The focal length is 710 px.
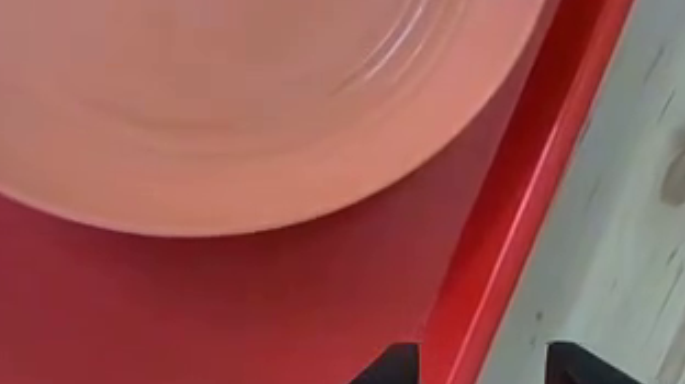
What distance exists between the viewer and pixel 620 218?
28.0 cm

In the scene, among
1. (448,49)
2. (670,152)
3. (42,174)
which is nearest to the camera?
(42,174)

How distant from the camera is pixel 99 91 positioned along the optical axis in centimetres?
27.1

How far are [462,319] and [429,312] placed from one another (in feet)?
0.058

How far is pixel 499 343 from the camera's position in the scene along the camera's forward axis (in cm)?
27.3

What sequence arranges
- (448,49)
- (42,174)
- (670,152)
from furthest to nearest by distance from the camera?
(670,152) > (448,49) > (42,174)

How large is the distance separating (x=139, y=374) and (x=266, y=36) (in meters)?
0.133

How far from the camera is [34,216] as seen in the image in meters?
0.266

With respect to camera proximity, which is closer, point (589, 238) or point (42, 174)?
point (42, 174)

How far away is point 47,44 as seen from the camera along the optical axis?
271 mm

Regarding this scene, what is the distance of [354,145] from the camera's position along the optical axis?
252 millimetres

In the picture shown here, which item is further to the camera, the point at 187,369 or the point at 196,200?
the point at 187,369

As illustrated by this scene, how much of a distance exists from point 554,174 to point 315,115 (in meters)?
0.091

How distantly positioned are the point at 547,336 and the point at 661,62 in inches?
4.87

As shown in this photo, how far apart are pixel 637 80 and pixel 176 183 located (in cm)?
18.6

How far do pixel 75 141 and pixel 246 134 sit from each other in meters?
0.058

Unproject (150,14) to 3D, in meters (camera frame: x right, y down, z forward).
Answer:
(-0.068, -0.064, 0.274)

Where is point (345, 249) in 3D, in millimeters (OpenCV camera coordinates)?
(2, 22, 271)

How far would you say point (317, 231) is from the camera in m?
0.271

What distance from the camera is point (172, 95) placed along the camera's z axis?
27.2cm

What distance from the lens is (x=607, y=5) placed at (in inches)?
10.46

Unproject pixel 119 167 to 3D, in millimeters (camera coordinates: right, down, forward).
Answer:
(-75, -7, 254)
